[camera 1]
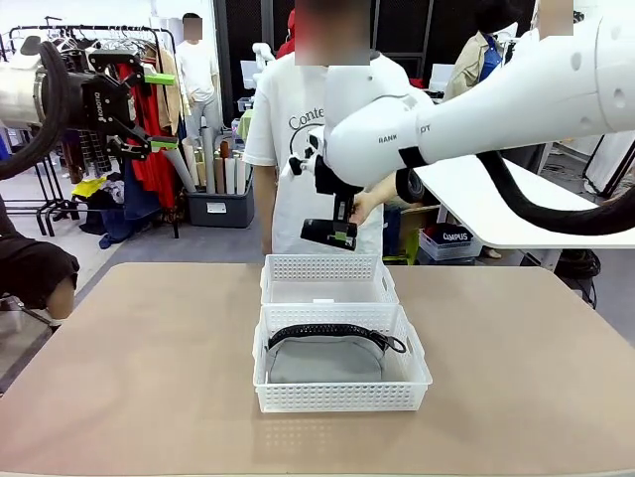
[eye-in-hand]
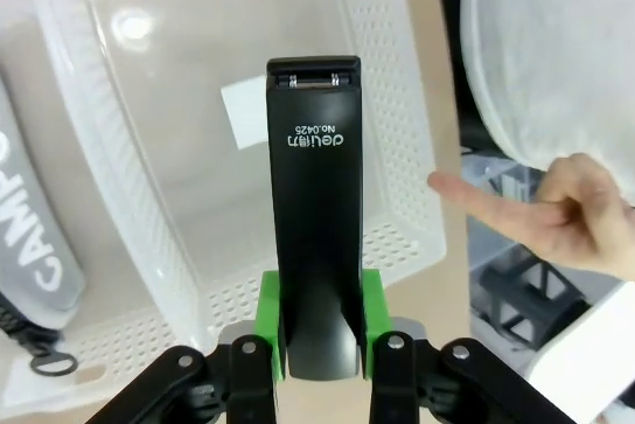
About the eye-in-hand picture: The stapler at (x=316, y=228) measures 3 cm across.
